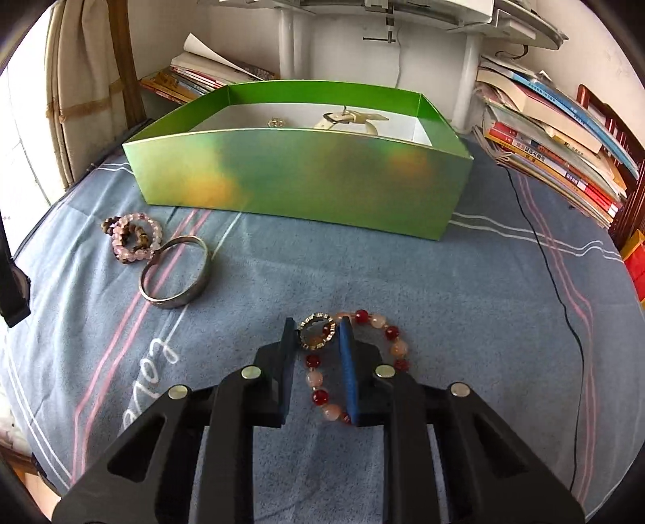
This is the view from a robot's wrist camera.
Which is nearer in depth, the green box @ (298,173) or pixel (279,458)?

Pixel (279,458) is nearer.

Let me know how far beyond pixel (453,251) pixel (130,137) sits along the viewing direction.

174 mm, approximately.

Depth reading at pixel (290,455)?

Looks like 89 mm.

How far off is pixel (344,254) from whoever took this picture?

I'd estimate 167 mm.

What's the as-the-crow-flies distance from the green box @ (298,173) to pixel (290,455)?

They're about 161 mm apart.

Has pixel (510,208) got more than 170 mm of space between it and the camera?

Yes.

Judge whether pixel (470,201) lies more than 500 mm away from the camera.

No.

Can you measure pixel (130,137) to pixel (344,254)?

Best guess: 500 mm.

